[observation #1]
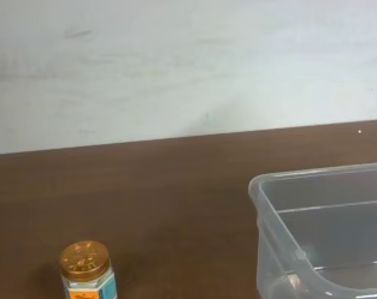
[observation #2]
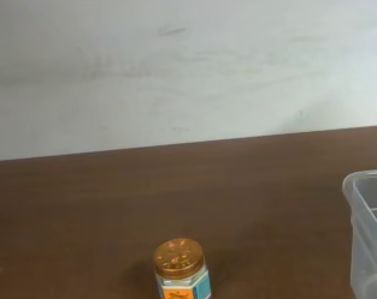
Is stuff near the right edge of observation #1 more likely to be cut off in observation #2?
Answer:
Yes
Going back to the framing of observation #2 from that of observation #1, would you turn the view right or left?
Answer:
Left
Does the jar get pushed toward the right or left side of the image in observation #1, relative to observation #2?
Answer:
Left
